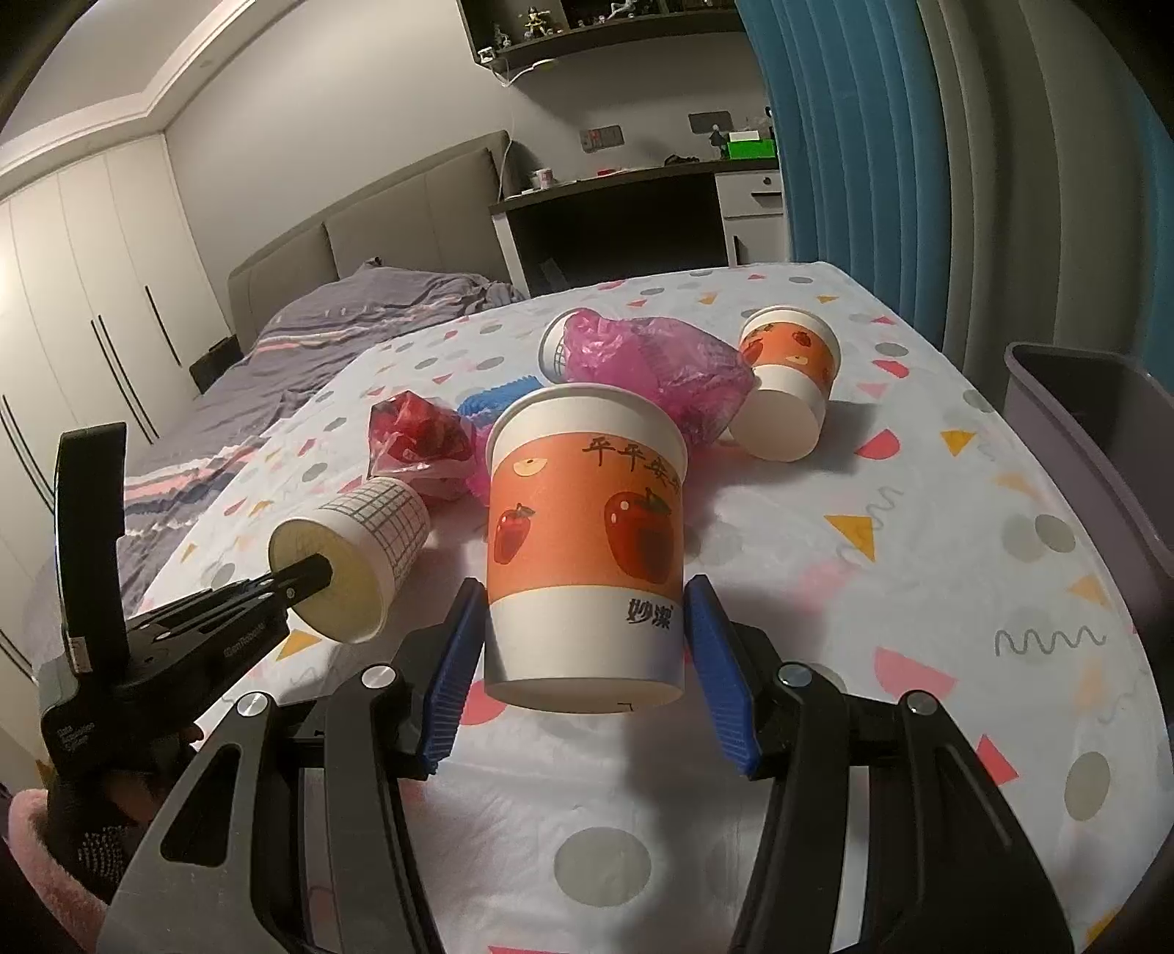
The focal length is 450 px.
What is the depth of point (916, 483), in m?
0.204
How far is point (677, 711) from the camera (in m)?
0.152
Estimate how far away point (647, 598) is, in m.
0.101
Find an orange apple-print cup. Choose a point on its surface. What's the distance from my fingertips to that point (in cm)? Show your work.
Where the fingertips would meet: at (588, 604), depth ≈ 12.9 cm
Orange apple-print cup: at (588, 465), depth ≈ 11.6 cm
Forward = object depth − fingertip depth = 11.6 − 12.9 = -1.3 cm
Right of the fingertips ≈ 0.0 cm
Down from the fingertips ≈ -4.0 cm
Distance = √(forward² + right² + down²) = √((-1.3)² + 0.0² + (-4.0)²) = 4.2 cm
